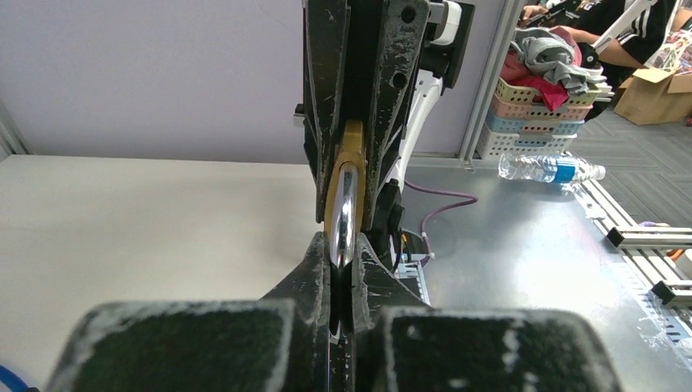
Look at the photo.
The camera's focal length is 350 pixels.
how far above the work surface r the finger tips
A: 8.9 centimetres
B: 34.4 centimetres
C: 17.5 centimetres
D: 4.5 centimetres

B

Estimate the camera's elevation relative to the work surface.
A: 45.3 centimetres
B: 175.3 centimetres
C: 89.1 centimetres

A

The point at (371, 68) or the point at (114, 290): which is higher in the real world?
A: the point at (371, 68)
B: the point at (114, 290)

A

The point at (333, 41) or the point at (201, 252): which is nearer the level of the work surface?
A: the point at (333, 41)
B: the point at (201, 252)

B

